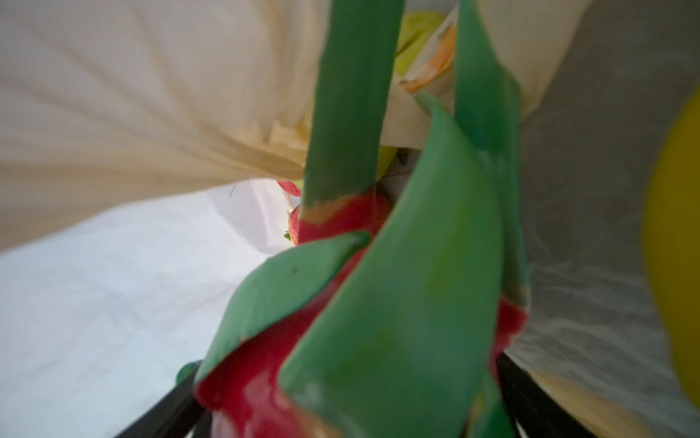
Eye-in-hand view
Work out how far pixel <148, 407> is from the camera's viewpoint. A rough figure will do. 20 inches.
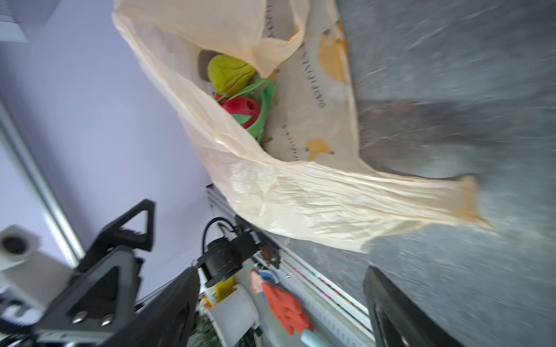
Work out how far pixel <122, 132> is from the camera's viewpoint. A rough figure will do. 22 inches.
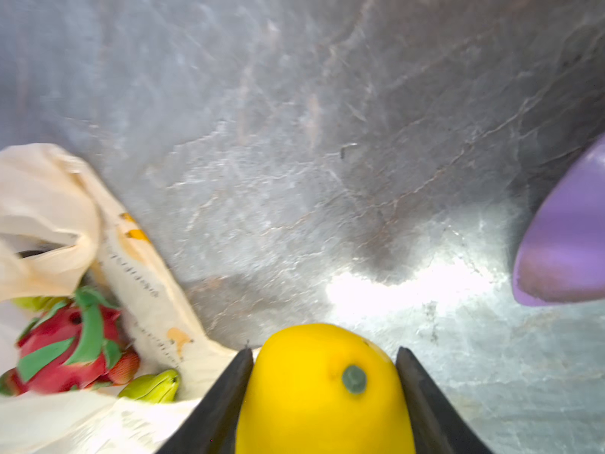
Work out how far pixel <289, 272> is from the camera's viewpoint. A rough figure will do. 7 inches.
